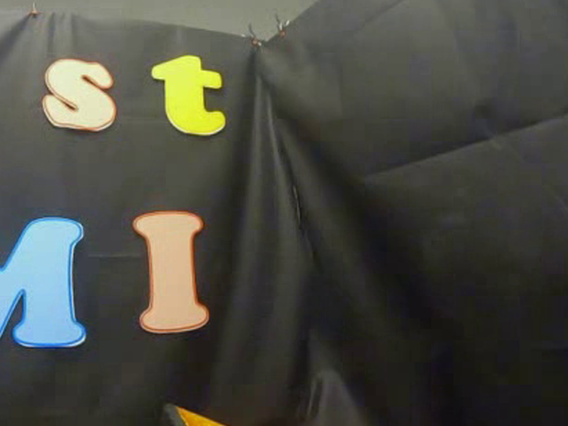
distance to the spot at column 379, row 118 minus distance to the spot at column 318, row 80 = -18 cm.
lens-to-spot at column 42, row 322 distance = 77 cm.
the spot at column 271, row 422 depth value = 96 cm.
